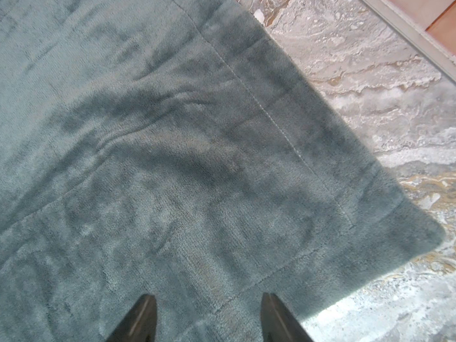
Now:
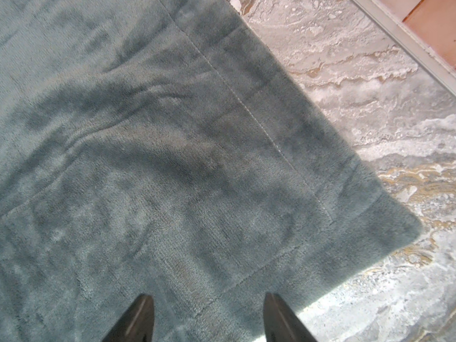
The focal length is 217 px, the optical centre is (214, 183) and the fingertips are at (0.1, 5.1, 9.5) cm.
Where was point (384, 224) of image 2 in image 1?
[405, 230]
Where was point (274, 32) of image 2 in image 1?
[296, 43]
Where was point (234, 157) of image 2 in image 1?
[255, 160]
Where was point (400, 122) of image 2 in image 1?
[423, 130]
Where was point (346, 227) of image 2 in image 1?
[366, 231]
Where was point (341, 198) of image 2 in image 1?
[361, 203]
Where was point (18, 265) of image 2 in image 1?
[49, 256]
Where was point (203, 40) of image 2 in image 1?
[228, 51]
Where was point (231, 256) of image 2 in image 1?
[250, 256]
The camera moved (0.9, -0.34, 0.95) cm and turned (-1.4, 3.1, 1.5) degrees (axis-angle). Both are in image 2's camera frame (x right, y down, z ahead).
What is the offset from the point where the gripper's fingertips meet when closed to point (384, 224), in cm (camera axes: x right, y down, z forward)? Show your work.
In image 1: (405, 230)
Lens distortion: small
Without the rotation = (405, 230) rotated by (1.4, -3.1, -1.5) degrees = (385, 218)
Disparity in y = 218 - 224 = -6 px, too small to triangulate
Estimated depth ≈ 17.2 cm
Right of the camera ≈ 13.6 cm
Down from the camera ≈ 3.1 cm
From the fingertips = (right, down, depth) - fingertips = (13.6, 3.1, 17.2) - (0.1, 5.1, 9.5) = (13.5, -2.0, 7.7) cm
Between the fingers? no
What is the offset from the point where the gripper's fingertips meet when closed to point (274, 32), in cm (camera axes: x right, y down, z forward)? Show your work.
In image 1: (296, 43)
Lens distortion: small
Without the rotation = (296, 43) rotated by (1.4, -3.1, -1.5) degrees = (280, 36)
Disparity in x = 280 - 274 = 6 px, too small to triangulate
Estimated depth ≈ 19.3 cm
Right of the camera ≈ 5.4 cm
Down from the camera ≈ -12.5 cm
From the fingertips = (right, down, depth) - fingertips = (5.4, -12.5, 19.3) - (0.1, 5.1, 9.5) = (5.3, -17.6, 9.8) cm
Between the fingers? no
